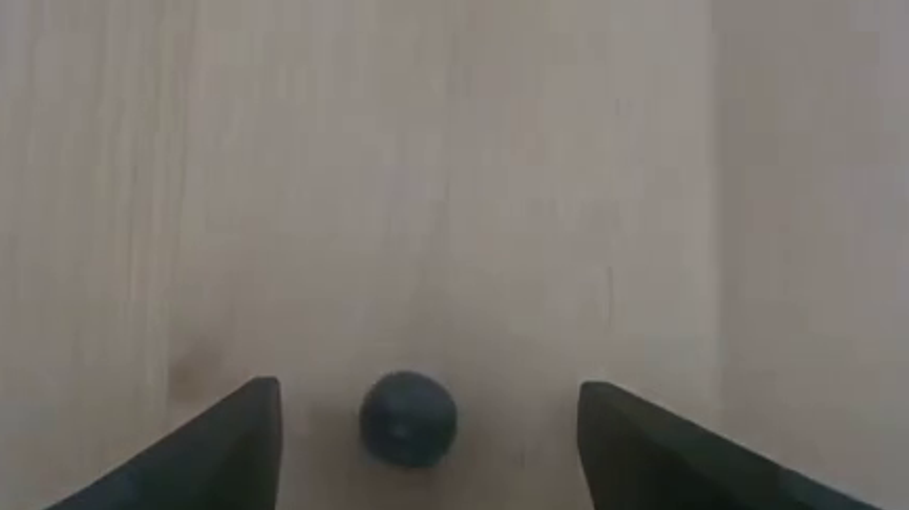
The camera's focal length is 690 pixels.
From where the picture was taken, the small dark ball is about 11.6 cm away.
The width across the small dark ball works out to 1.6 cm.
